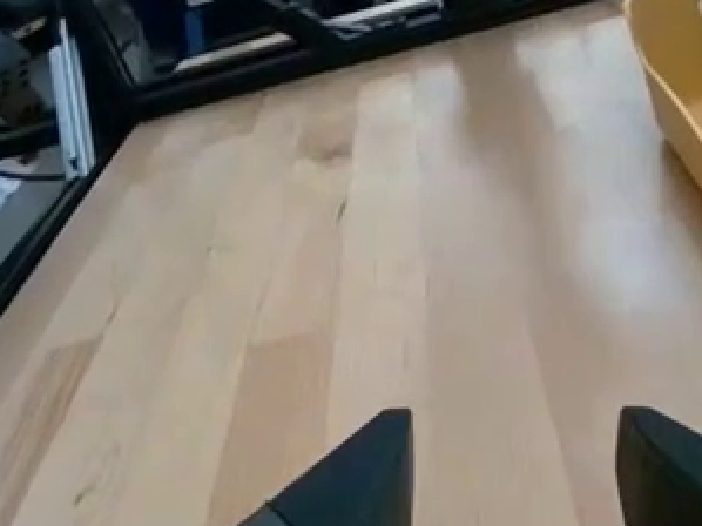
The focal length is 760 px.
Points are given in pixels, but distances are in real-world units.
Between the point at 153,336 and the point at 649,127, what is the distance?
12.95 inches

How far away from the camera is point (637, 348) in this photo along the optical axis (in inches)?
12.23

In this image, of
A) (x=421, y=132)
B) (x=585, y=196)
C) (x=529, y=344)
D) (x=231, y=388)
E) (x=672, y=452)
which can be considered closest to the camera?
(x=672, y=452)

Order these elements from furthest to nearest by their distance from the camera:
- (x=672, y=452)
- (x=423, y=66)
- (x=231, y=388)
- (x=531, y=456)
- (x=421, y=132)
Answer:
(x=423, y=66) → (x=421, y=132) → (x=231, y=388) → (x=531, y=456) → (x=672, y=452)

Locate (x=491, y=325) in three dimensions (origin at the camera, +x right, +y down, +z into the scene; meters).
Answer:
(0.068, 0.030, 0.358)

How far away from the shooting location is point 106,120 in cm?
78.0

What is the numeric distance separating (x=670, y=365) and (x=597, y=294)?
0.201ft

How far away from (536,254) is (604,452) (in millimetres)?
144

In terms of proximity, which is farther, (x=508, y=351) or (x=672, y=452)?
(x=508, y=351)

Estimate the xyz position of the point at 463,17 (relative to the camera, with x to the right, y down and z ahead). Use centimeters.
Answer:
(11.0, -23.3, 73.4)

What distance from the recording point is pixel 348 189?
533 mm

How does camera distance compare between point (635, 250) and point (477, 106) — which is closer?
point (635, 250)

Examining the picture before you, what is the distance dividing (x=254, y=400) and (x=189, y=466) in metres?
0.04

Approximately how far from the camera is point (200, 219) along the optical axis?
57.1cm

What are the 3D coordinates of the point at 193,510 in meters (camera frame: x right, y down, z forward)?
(-0.065, 0.104, 0.321)

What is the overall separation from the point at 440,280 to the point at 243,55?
0.48m

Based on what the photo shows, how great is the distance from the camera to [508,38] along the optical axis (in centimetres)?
68.9

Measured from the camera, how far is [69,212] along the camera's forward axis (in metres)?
0.68

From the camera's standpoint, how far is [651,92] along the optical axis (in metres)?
0.42

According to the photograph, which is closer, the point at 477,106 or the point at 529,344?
the point at 529,344

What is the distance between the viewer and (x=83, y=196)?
0.70 m

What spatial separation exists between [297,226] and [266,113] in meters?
0.24

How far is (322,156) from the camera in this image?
59.6 cm
